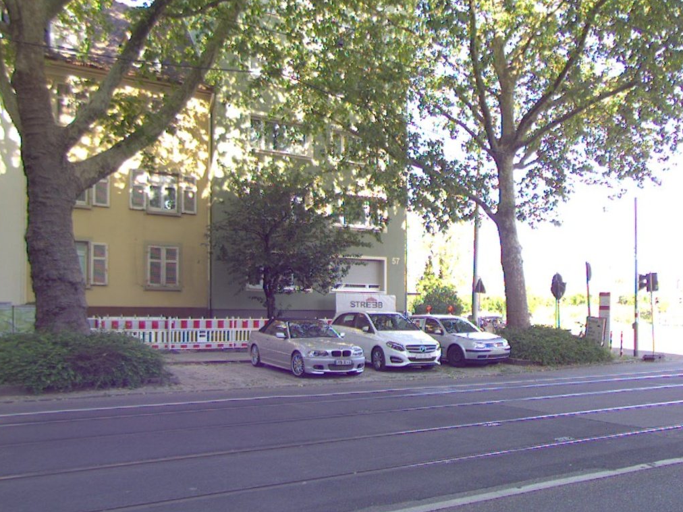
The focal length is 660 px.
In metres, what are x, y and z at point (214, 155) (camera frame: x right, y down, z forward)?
(-4.41, -3.35, 23.77)

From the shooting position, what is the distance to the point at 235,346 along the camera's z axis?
22.0m

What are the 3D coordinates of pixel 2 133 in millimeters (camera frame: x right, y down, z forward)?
(-12082, -4142, 24788)

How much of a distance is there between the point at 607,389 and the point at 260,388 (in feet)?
20.7

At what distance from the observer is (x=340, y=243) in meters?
26.9

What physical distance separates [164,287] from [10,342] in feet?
45.9

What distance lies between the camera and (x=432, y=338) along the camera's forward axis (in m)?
17.9

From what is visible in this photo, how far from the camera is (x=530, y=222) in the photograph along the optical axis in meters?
26.3

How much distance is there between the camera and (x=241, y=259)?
2529cm

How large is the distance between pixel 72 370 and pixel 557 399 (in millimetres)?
9088

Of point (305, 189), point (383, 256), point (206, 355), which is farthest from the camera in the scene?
point (383, 256)

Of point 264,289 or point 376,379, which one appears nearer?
point 376,379

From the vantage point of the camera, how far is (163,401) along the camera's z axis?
10.1 metres

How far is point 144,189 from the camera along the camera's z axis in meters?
27.4

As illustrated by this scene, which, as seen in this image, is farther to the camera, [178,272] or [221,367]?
[178,272]

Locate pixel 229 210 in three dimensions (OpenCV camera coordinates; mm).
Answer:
(-4203, -1605, 25514)

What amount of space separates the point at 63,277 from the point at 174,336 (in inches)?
280

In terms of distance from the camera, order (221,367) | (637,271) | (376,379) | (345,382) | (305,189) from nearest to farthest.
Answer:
(345,382) → (376,379) → (221,367) → (637,271) → (305,189)

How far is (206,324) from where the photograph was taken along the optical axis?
21.7 m

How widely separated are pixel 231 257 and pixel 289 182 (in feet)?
16.3

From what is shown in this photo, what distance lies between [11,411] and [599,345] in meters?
17.3

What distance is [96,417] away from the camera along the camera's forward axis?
856 centimetres

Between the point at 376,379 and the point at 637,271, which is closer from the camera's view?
the point at 376,379
